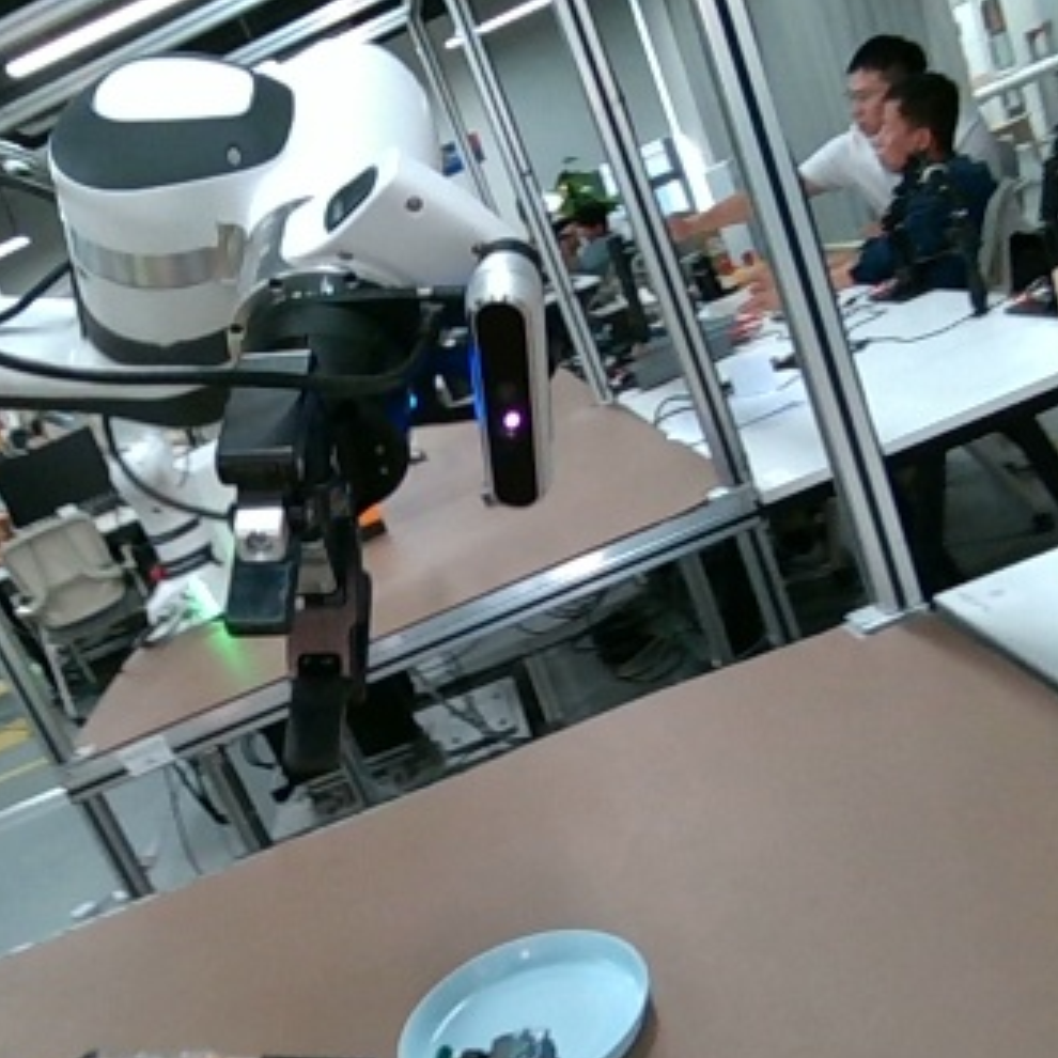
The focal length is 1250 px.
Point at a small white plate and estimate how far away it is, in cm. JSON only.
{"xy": [565, 982], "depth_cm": 90.5}
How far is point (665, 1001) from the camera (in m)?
0.844
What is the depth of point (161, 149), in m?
0.497
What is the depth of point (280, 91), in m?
0.508
